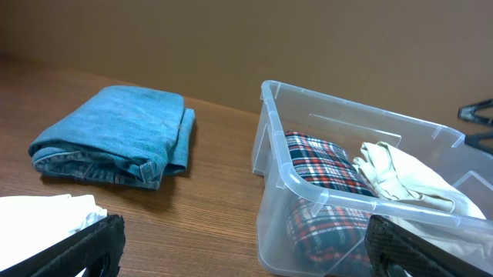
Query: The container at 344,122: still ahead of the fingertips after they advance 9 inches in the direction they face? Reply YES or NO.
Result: YES
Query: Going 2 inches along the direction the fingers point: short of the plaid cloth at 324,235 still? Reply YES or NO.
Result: YES
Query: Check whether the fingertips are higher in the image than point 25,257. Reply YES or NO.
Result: YES.
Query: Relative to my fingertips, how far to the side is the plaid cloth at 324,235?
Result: Just about 2.9 inches to the right.
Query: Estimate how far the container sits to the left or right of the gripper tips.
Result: Something like 7.0 inches to the right.
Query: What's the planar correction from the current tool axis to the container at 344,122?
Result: Move 7.0 inches to the right and 4.0 inches down.
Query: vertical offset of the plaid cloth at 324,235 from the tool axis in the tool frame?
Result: Jog 4.4 inches down.
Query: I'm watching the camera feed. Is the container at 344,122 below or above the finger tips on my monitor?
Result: The container at 344,122 appears above the finger tips in the picture.
